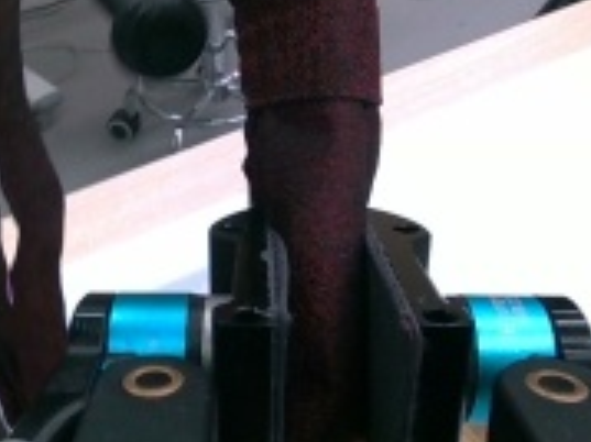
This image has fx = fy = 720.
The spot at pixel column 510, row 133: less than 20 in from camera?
yes
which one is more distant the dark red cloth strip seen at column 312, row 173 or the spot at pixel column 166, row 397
dark red cloth strip seen at column 312, row 173
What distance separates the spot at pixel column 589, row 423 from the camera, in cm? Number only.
6.6
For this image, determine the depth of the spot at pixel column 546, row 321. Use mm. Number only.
83
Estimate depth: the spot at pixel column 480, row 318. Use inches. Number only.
3.2
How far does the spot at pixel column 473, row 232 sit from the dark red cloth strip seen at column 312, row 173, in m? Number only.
0.252
